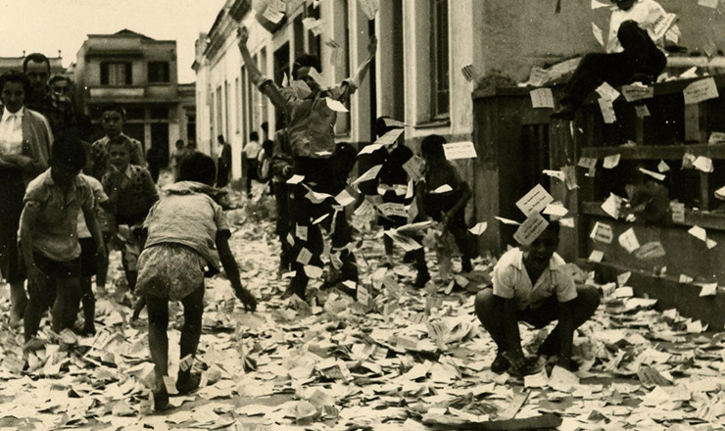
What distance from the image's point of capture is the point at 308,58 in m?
8.71

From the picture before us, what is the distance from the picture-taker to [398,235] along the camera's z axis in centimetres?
854

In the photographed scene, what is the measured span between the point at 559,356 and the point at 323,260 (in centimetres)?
548

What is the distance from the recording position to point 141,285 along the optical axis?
17.9 ft

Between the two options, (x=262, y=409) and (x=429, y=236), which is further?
(x=429, y=236)

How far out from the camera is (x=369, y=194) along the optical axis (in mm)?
12273

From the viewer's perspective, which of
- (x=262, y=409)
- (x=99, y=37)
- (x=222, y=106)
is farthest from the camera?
(x=99, y=37)

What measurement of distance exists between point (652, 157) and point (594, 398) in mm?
2945

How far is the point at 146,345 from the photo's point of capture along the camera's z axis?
275 inches

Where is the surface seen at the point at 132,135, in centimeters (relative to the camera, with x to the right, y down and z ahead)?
(-1495, -520, 6844)

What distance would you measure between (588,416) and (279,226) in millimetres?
5820

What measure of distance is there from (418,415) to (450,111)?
7.35 meters

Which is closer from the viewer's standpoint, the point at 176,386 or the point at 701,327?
the point at 176,386

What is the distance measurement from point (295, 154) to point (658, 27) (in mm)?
3054

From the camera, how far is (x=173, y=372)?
6.16 m

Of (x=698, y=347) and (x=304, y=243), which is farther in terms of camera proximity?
(x=304, y=243)

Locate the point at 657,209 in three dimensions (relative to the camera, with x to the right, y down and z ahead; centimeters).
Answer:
(216, -5, 768)

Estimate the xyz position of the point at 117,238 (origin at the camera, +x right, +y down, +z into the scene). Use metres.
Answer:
(-2.04, 0.19, 8.73)

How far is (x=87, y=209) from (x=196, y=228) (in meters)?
1.80

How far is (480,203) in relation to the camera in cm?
1123

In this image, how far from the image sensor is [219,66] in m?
39.8

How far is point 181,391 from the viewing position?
224 inches

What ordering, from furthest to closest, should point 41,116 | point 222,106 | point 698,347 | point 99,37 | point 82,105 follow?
point 99,37 > point 222,106 > point 82,105 > point 41,116 > point 698,347
